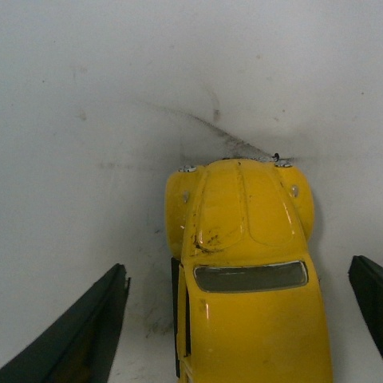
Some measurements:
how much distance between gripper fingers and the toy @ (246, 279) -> 19 millimeters
